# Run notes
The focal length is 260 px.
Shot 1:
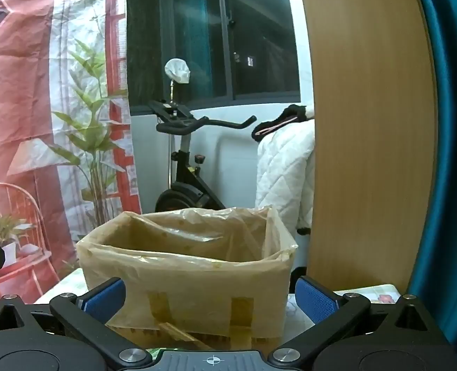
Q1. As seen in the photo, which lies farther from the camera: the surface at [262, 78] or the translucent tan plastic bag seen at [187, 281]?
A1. The surface at [262, 78]

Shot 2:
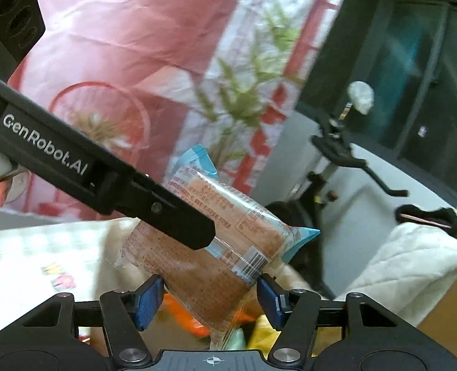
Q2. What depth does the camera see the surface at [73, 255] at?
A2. Approximately 0.474 m

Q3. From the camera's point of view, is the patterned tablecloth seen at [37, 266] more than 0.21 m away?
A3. Yes

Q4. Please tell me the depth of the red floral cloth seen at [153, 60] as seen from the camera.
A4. Approximately 0.824 m

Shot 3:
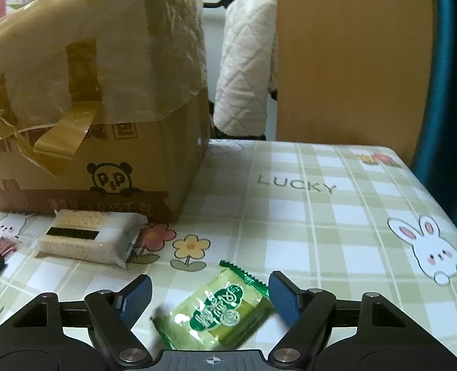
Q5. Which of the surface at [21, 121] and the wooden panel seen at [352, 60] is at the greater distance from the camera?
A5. The wooden panel seen at [352, 60]

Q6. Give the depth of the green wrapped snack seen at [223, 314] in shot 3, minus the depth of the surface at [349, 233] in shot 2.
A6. -1.164 m

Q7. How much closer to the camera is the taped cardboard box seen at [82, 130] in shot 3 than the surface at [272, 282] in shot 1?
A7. 0.131 m

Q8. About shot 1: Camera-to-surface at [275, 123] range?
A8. Approximately 1.092 m

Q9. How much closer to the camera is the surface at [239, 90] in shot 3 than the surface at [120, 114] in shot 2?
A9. 0.152 m

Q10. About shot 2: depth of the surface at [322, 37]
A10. Approximately 0.950 m

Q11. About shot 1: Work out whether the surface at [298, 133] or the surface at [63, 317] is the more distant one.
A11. The surface at [298, 133]

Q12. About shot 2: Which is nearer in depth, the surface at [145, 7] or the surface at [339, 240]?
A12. The surface at [145, 7]

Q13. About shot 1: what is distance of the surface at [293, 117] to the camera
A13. Approximately 0.981 m

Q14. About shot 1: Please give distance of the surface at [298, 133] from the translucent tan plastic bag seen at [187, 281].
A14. Approximately 0.687 m

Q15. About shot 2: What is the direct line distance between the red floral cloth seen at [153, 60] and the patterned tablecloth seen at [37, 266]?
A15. Approximately 0.745 m

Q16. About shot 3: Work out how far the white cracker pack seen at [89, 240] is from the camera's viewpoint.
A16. Approximately 0.192 m

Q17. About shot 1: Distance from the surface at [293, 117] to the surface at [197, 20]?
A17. Approximately 1.297 m

